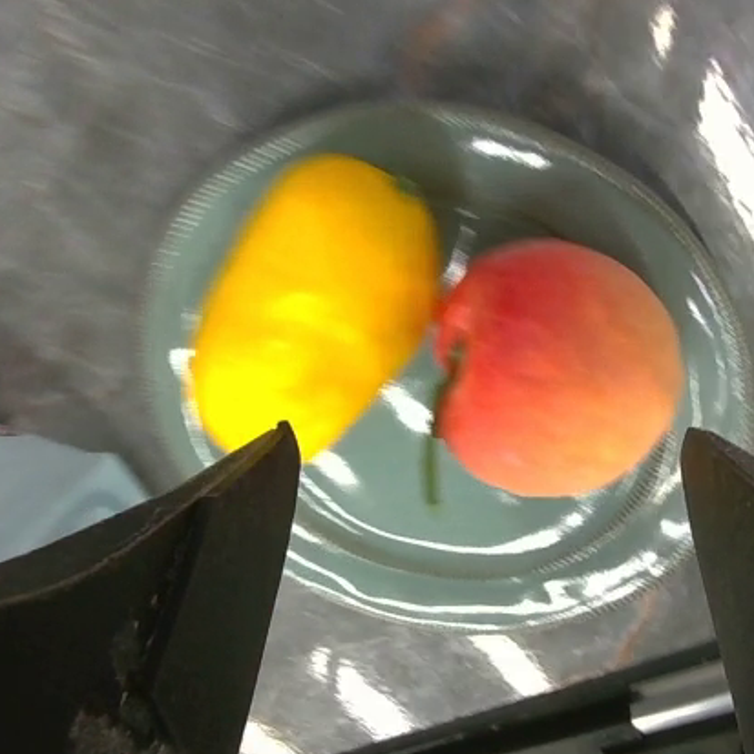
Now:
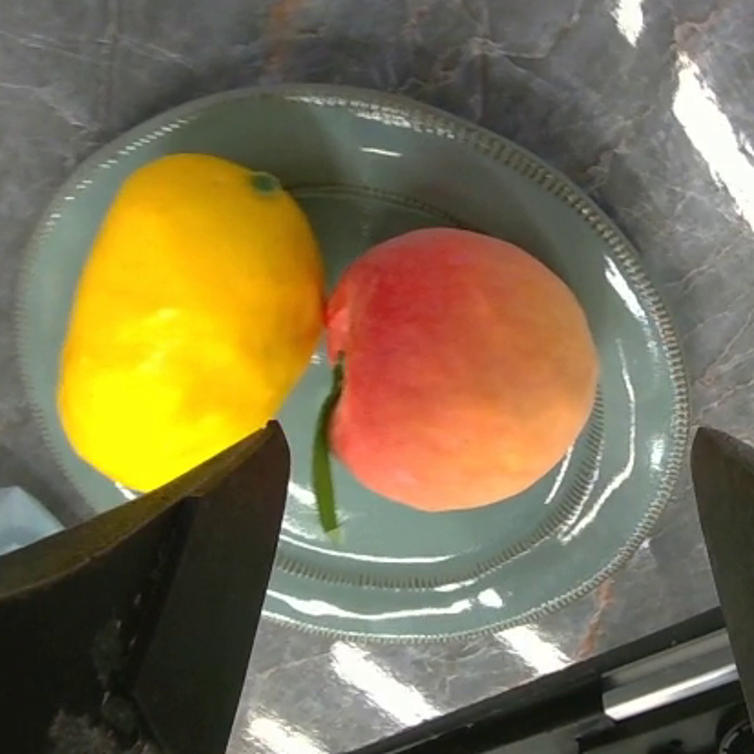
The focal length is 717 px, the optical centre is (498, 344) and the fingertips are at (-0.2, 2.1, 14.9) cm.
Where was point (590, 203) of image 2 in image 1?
[686, 230]
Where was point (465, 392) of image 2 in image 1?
[576, 385]
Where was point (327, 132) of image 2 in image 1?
[454, 146]
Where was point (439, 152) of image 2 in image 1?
[554, 173]
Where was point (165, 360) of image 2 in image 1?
[295, 338]
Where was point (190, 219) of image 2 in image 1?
[338, 214]
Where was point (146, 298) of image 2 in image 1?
[291, 280]
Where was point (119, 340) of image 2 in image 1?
[259, 316]
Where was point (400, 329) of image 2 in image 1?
[522, 325]
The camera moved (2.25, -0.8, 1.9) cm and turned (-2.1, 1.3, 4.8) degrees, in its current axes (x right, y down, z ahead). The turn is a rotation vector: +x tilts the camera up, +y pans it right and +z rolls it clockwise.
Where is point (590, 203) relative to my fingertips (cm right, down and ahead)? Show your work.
In image 1: (686, 230)
Lens distortion: small
With the camera's turn undone = (686, 230) rotated by (2.1, -1.3, -4.8) degrees = (659, 189)
Shift in x = 659 − 590 = 69 px
Pixels from centre = 659 − 498 = 161 px
Depth = (focal length × move right − pixels from centre × move ahead) ÷ shift = (717 × 2.25 − 161 × 1.9) ÷ 69 = (1613.25 − 305.9) ÷ 69 = 1307.35 ÷ 69 = 18.9 cm
Right of the camera = (x − centre x) × depth ÷ focal length = (590 − 498) × 18.9 ÷ 717 = 2.4 cm
Down from the camera = (y − centre y) × depth ÷ focal length = (203 − 344) × 18.9 ÷ 717 = -3.7 cm
Offset = (right, down, depth) − fingertips = (2.4, -3.7, 18.9) − (-0.2, 2.1, 14.9) = (2.6, -5.8, 4.0) cm
Is that point where the fingertips would close? no
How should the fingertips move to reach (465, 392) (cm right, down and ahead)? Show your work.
In image 1: (576, 385)
Lens distortion: small
With the camera's turn undone = (576, 385) rotated by (2.1, -1.3, -4.8) degrees = (562, 353)
Shift in x = 562 − 465 = 97 px
Pixels from centre = 562 − 498 = 64 px
Depth = (focal length × move right − pixels from centre × move ahead) ÷ shift = (717 × 2.25 − 64 × 1.9) ÷ 97 = (1613.25 − 121.6) ÷ 97 = 1491.65 ÷ 97 = 15.4 cm
Right of the camera = (x − centre x) × depth ÷ focal length = (465 − 498) × 15.4 ÷ 717 = -0.7 cm
Down from the camera = (y − centre y) × depth ÷ focal length = (392 − 344) × 15.4 ÷ 717 = 1.0 cm
Offset = (right, down, depth) − fingertips = (-0.7, 1.0, 15.4) − (-0.2, 2.1, 14.9) = (-0.5, -1.1, 0.5) cm
Is that point where the fingertips would close? maybe
